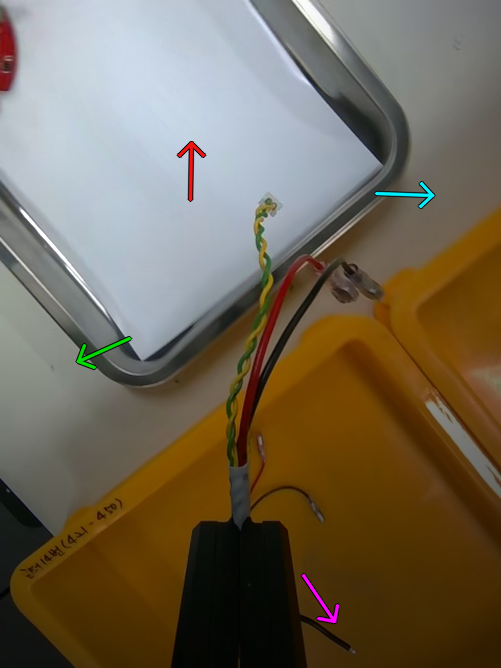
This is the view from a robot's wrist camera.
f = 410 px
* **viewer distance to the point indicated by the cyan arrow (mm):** 283
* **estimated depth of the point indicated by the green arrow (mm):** 318
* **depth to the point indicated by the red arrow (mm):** 285
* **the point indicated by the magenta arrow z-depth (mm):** 335
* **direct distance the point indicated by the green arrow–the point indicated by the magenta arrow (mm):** 296
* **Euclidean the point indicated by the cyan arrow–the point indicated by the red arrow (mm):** 171
